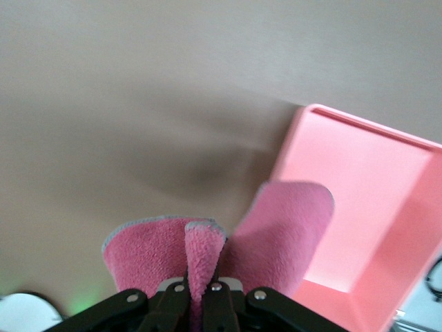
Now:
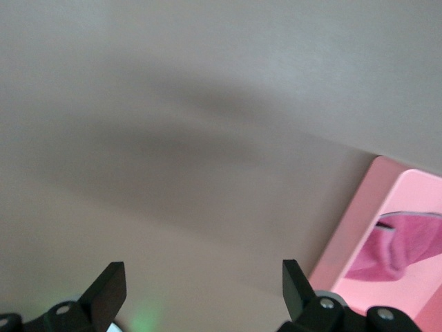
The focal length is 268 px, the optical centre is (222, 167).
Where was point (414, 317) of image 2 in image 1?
[356, 283]
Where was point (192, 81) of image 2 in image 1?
[108, 32]
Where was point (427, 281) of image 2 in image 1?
[366, 244]
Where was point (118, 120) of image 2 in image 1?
[37, 76]
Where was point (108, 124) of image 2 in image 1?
[28, 81]
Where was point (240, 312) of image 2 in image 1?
hidden
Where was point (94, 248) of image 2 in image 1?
[25, 220]
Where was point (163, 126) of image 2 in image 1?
[83, 82]
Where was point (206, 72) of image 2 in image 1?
[122, 22]
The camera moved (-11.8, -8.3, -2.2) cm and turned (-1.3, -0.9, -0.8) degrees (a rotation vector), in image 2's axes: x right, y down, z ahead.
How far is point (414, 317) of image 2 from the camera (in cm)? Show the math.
Same point in image 1: (356, 283)
Lens distortion: small
With the camera's turn undone = (356, 283) rotated by (1.3, 0.9, 0.8) degrees = (358, 279)
Shift in x = 358 - 414 = -56 px
Pixels from centre = 358 - 222 = 136 px
Depth = (focal length · move right - pixels from centre · move ahead) / shift = (268 · (-11.8) - 136 · (-2.2)) / (-56) = (-3162.4 - (-299.2)) / (-56) = -2863.2 / (-56) = 51.1 cm
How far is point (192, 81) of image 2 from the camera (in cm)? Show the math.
Same point in image 1: (108, 32)
Lens distortion: small
With the camera's turn undone = (108, 32) rotated by (1.3, 0.9, 0.8) degrees = (114, 24)
Shift in x = 114 - 192 = -78 px
Pixels from centre = 114 - 222 = -108 px
Depth = (focal length · move right - pixels from centre · move ahead) / shift = (268 · (-11.8) - (-108) · (-2.2)) / (-78) = (-3162.4 - 237.6) / (-78) = -3400 / (-78) = 43.6 cm
